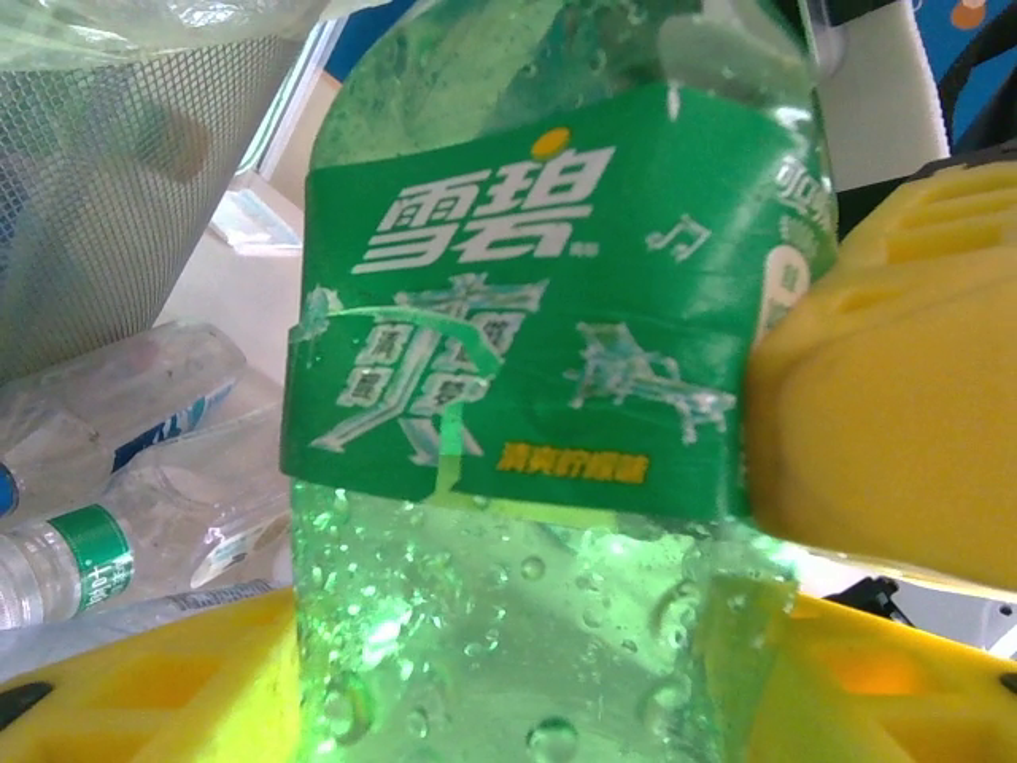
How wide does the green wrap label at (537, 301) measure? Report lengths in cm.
4 centimetres.
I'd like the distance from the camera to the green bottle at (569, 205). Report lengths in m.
0.06 metres.
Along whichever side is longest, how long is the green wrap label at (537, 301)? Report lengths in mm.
53 millimetres.
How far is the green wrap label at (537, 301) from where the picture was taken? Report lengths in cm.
6 centimetres.
